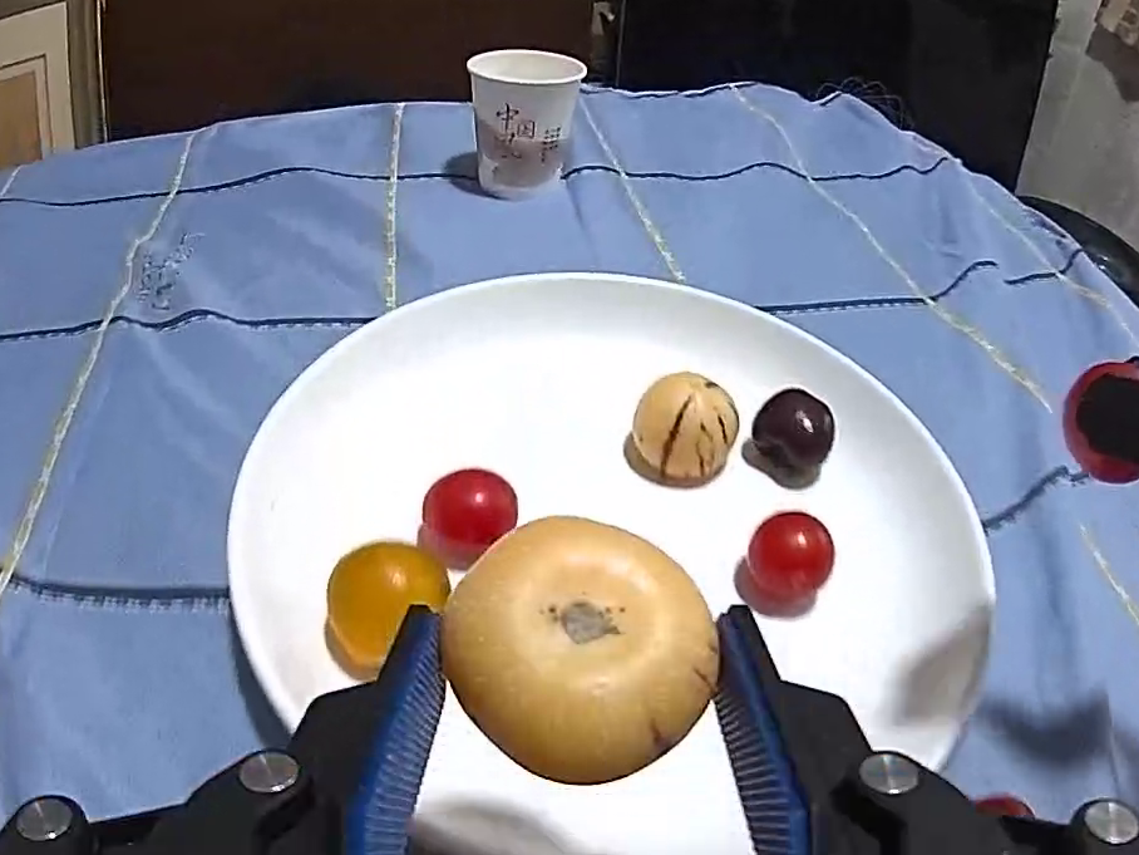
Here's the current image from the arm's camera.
### Suppose you skip the pale yellow melon except when it is nearer the camera than the paper cup. Do you skip the pale yellow melon?
no

### Which side edge, left or right, could the white plate near column 386, row 413 reach with the shorter sideways trip?
left

### Once the picture is rotated 180 degrees, which would have the larger top-origin y pixel value, the paper cup or the pale yellow melon?
the paper cup

### If the robot collected items in top-down order as shown in the photo, which of the paper cup or the pale yellow melon would be collected earlier?
the paper cup

### If the camera moved only as far as the paper cup is away, would it still fall short of the pale yellow melon?
no

